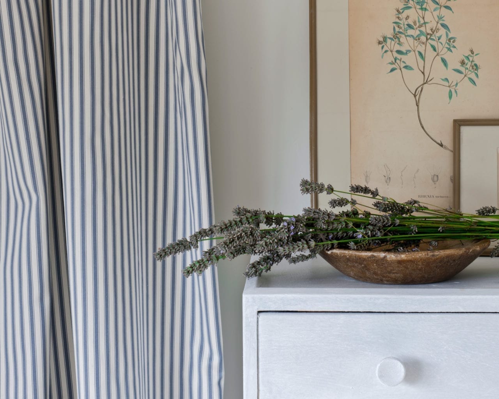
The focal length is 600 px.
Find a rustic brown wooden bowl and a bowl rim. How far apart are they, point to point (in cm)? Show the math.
Rustic brown wooden bowl: at (406, 263), depth ≈ 83.7 cm
Bowl rim: at (413, 253), depth ≈ 83.4 cm
Gap in the image plane ≈ 1.6 cm
Depth gap = 83.7 - 83.4 = 0.3 cm
Total distance = √(gap in the image plane² + depth gap²) = √(1.6² + 0.3²) = 1.6 cm
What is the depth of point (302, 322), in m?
0.83
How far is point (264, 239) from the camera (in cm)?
82.3
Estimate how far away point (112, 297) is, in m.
1.07
